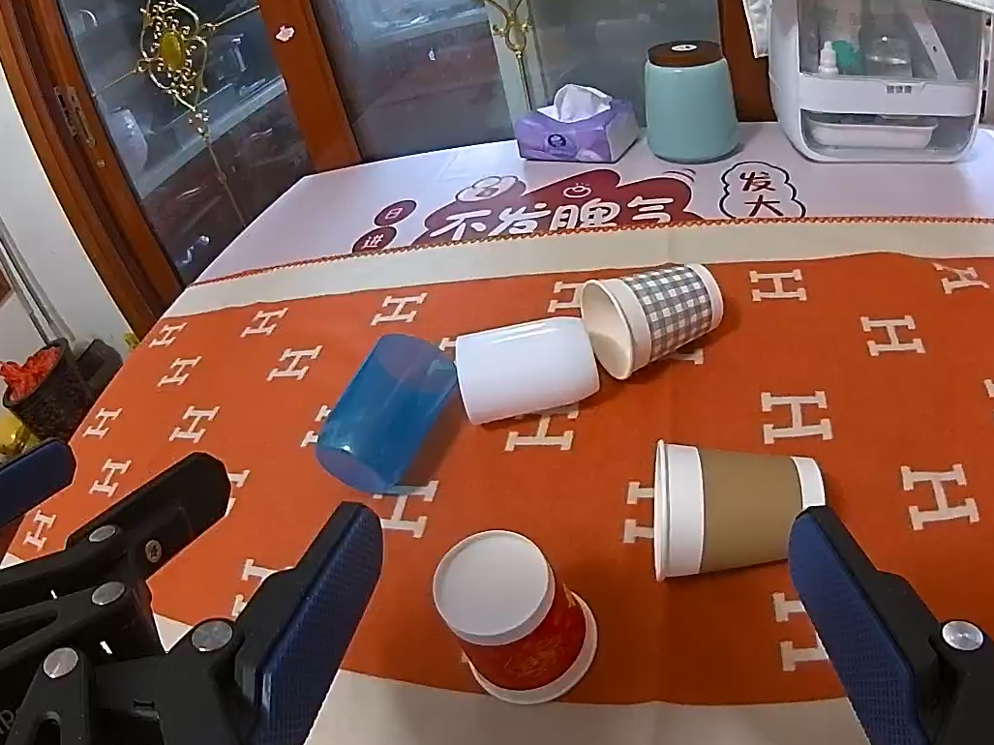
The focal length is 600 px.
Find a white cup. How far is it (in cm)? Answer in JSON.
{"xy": [535, 366], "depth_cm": 40.1}
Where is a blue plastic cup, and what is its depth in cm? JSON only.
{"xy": [384, 414], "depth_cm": 38.8}
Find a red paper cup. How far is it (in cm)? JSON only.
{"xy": [524, 633], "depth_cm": 23.7}
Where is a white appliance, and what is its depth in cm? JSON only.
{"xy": [874, 16], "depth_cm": 54.4}
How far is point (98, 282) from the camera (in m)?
1.158
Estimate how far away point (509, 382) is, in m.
0.399
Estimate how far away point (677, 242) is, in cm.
57.3
